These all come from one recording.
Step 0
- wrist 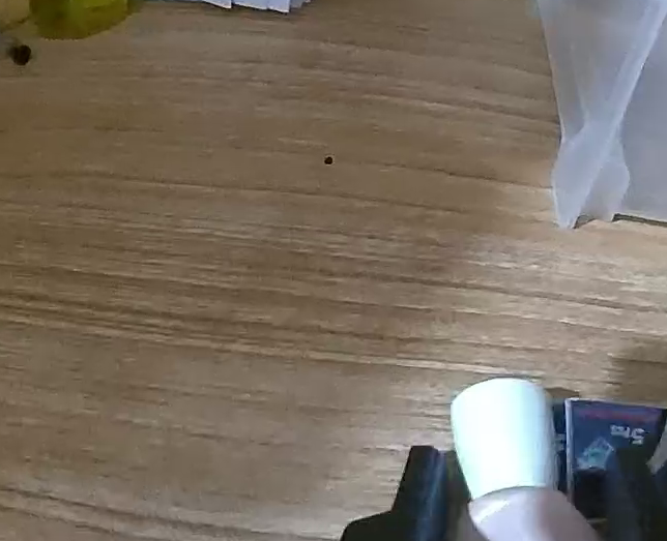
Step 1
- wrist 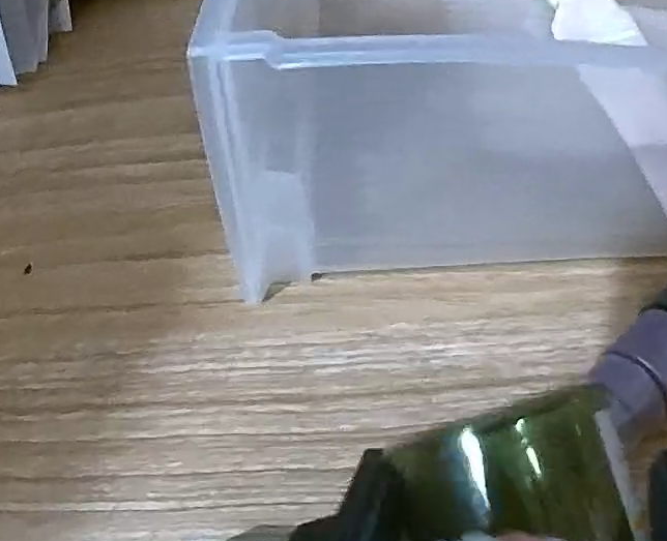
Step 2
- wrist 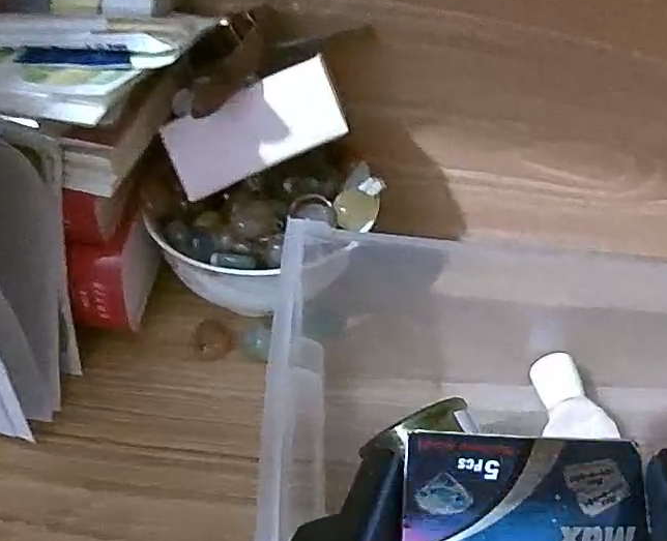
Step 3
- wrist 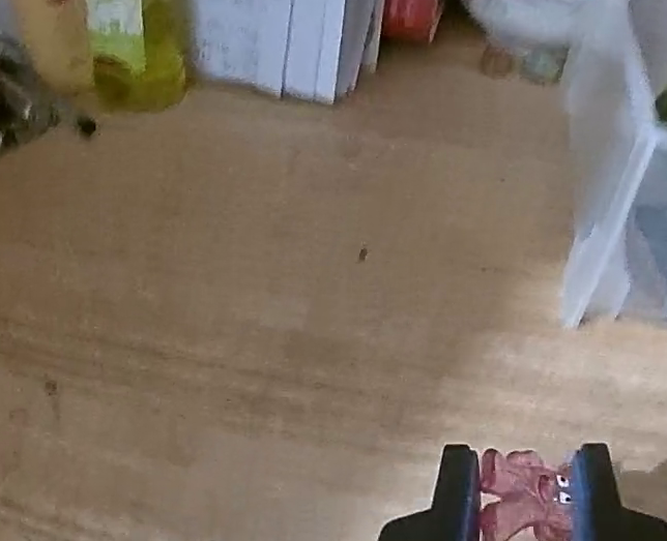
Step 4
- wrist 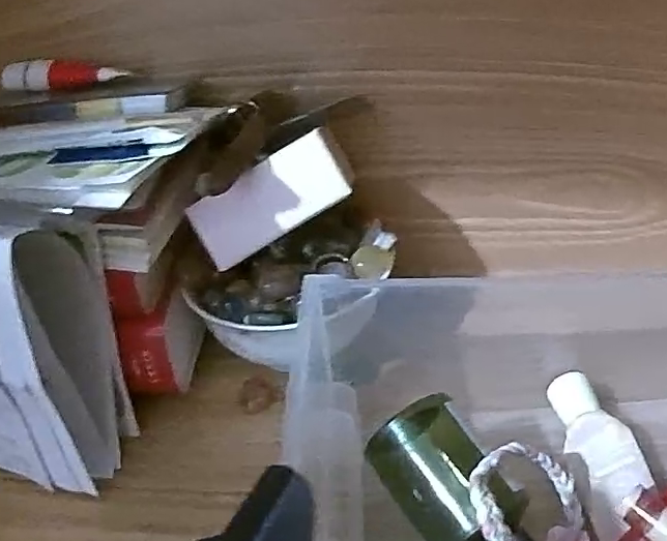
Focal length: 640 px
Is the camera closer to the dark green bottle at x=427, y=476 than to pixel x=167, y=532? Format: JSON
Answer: {"estimate": true}
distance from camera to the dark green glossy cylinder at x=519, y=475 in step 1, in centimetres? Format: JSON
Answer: {"estimate_cm": 8.8}
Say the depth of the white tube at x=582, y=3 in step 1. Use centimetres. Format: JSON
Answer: {"estimate_cm": 21.8}
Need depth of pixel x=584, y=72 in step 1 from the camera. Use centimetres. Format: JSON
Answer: {"estimate_cm": 10.9}
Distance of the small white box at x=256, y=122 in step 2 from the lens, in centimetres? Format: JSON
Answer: {"estimate_cm": 24.8}
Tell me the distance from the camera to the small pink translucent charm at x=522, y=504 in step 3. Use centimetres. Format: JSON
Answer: {"estimate_cm": 11.3}
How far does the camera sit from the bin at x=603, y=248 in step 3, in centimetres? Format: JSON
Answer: {"estimate_cm": 17.3}
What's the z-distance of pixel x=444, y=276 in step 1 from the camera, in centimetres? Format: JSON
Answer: {"estimate_cm": 16.9}
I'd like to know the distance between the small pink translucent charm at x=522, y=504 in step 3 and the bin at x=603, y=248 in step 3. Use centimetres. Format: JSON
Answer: {"estimate_cm": 9.0}
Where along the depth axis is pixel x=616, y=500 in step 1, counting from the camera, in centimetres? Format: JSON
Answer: {"estimate_cm": 8.6}
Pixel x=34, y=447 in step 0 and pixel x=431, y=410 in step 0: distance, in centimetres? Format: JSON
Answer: {"estimate_cm": 9.4}
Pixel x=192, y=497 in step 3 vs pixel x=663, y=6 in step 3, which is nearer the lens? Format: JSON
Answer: {"estimate": "pixel x=192, y=497 in step 3"}
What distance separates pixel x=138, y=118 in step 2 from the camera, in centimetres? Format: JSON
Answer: {"estimate_cm": 23.8}
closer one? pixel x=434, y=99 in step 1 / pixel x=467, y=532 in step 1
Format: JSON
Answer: {"estimate": "pixel x=467, y=532 in step 1"}
